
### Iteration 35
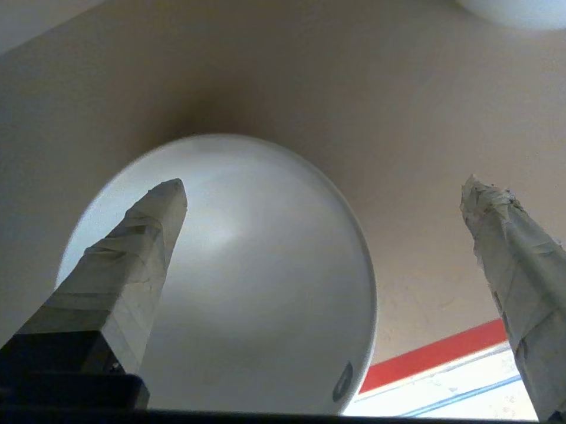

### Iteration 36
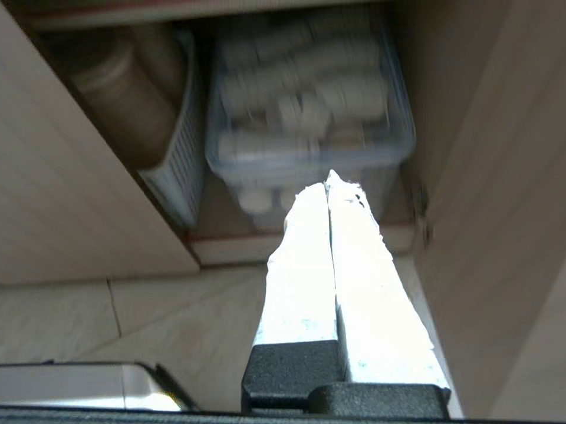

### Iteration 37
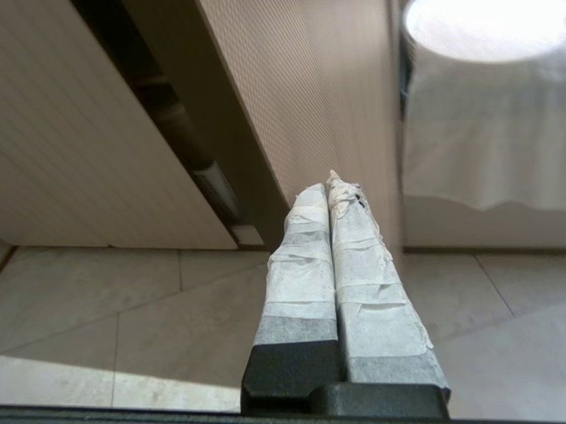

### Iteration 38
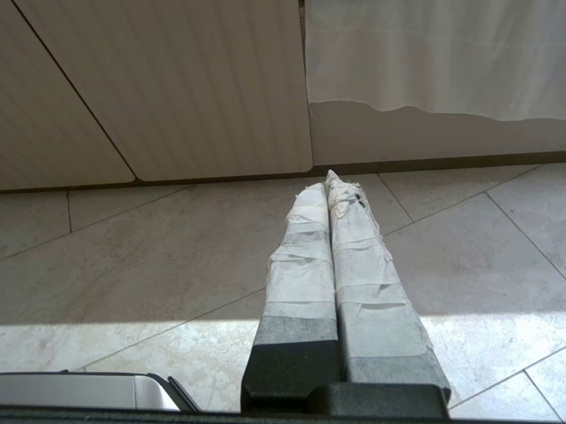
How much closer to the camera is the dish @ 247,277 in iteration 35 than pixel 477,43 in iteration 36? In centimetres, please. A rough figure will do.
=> 20 centimetres
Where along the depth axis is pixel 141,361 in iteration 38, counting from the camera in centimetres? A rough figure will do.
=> 73 centimetres
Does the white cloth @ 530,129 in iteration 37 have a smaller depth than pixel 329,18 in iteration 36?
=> yes
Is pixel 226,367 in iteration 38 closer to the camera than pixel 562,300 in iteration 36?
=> no
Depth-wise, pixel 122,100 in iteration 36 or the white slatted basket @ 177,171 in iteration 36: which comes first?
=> pixel 122,100 in iteration 36
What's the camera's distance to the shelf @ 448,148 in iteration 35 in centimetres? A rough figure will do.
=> 18 centimetres
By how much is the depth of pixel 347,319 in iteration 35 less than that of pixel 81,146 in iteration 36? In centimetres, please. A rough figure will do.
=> 30 centimetres
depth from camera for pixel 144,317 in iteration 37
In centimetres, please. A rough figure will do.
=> 103 centimetres
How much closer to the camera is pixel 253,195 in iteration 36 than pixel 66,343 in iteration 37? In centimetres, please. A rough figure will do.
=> 41 centimetres
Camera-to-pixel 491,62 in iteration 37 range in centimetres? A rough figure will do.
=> 51 centimetres
